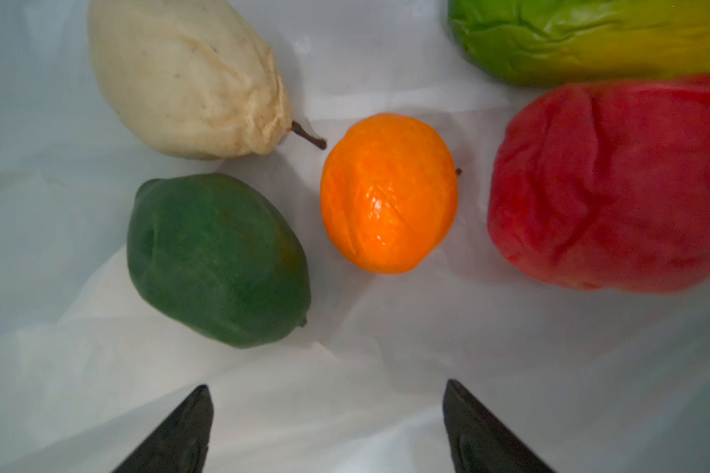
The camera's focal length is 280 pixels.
Operator: To point my fingers straight at the red fruit, up or down in my image?
[A] down
[B] up
Robot: B
Operator: To point my fingers straight at the pear, up or down in my image?
[A] down
[B] up
Robot: B
Operator: To point my fingers straight at the avocado, up or down in my image?
[A] down
[B] up
Robot: B
Operator: To point my fingers straight at the mango, up or down in my image?
[A] up
[B] down
Robot: A
Operator: To point my fingers straight at the tangerine, up or down in my image?
[A] down
[B] up
Robot: B
Operator: I need the approach-axis distance from the fingertips to the tangerine. Give it in centimetres.
Robot: 3.3 cm
Operator: What is the lateral distance, with direction, from the gripper tips to the mango?
[A] right 9.6 cm
[B] left 9.6 cm
Robot: A
Operator: The tangerine is on the left or the right of the end effector?
[A] left
[B] right
Robot: B
